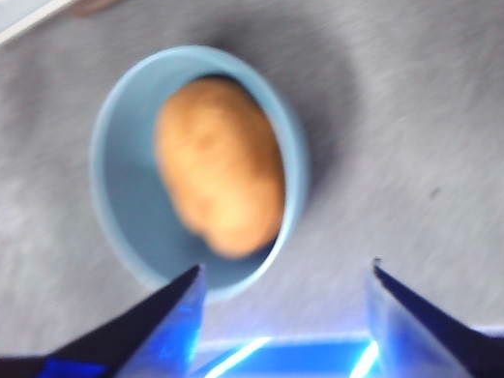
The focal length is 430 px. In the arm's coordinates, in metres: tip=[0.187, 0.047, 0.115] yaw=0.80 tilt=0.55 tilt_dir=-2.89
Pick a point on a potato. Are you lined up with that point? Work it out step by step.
Potato: at (217, 146)
Where the gripper would land: (382, 224)
Error right in the image ~ -0.062 m
Error up in the image ~ 0.040 m
Image right, in the arm's axes = (cos(yaw), sin(yaw)) = (cos(0.80), sin(0.80)) = (0.697, 0.717)
Image up, in the arm's axes = (-sin(yaw), cos(yaw)) = (-0.717, 0.697)
Move = error right * image right + error up * image up = -0.062 * (0.697, 0.717) + 0.040 * (-0.717, 0.697) = (-0.072, -0.017) m
Target = tip + move = (0.187, 0.047) + (-0.072, -0.017) = (0.115, 0.030) m
Length of the move = sqrt((-0.072)**2 + (-0.017)**2) = 0.074 m
Lined up (within 0.02 m)? 0.074 >= 0.02, so no
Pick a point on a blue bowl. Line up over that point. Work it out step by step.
Blue bowl: at (148, 236)
Where the gripper would land: (382, 224)
Error right in the image ~ -0.120 m
Error up in the image ~ -0.011 m
Image right, in the arm's axes = (cos(yaw), sin(yaw)) = (cos(0.80), sin(0.80)) = (0.697, 0.717)
Image up, in the arm's axes = (-sin(yaw), cos(yaw)) = (-0.717, 0.697)
Move = error right * image right + error up * image up = -0.120 * (0.697, 0.717) + (-0.011) * (-0.717, 0.697) = (-0.076, -0.094) m
Target = tip + move = (0.187, 0.047) + (-0.076, -0.094) = (0.111, -0.047) m
Length of the move = sqrt((-0.076)**2 + (-0.094)**2) = 0.121 m
Lined up before moving (within 0.02 m)? 0.121 >= 0.02, so no
